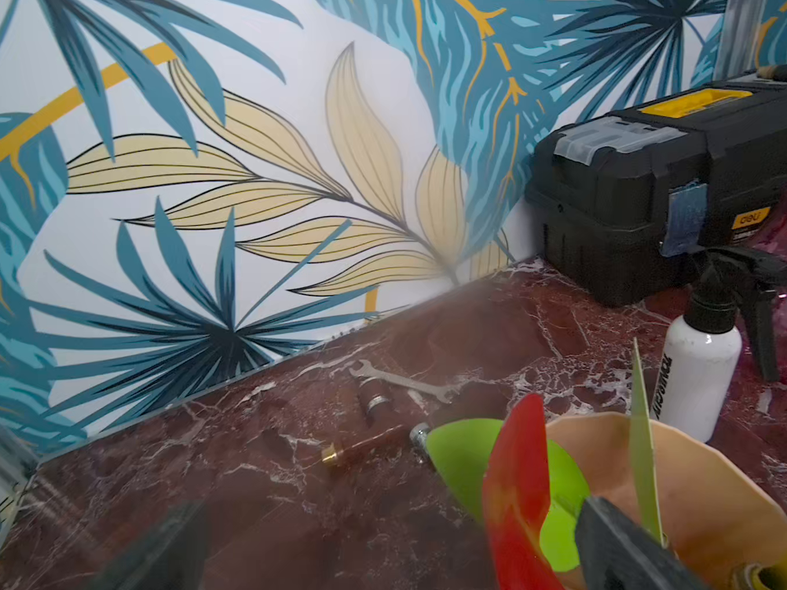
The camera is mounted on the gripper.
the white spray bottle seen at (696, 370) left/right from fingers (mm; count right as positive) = 245
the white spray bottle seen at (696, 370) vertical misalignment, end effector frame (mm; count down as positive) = 103
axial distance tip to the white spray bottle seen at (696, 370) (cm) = 18.8
